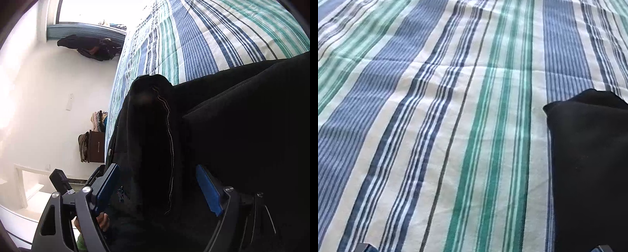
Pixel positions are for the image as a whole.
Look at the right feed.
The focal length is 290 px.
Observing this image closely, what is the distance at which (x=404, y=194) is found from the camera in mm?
203

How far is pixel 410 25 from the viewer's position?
1.294 ft

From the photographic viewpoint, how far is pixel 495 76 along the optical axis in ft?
0.997

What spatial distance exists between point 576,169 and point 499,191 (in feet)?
0.205

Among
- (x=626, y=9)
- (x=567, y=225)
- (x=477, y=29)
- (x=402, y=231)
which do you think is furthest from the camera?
(x=626, y=9)

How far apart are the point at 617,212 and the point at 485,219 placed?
8.9 cm

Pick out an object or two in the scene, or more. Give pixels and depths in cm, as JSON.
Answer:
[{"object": "striped bedsheet", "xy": [401, 137], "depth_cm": 24.0}]

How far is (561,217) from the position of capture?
0.142m

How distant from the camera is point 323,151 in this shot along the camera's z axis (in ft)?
0.754

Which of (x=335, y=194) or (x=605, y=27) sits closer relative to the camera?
(x=335, y=194)

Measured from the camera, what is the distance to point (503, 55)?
1.105 ft

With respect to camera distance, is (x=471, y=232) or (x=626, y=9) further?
(x=626, y=9)

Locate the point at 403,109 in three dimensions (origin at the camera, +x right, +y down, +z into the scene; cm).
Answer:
(-6.4, -1.6, 26.6)

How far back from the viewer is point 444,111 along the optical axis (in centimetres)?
26.3

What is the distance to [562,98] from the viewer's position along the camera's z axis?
277mm

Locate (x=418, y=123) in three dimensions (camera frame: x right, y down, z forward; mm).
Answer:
(-48, -3, 252)

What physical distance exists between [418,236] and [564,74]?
230mm

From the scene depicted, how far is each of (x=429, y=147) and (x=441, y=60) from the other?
138mm
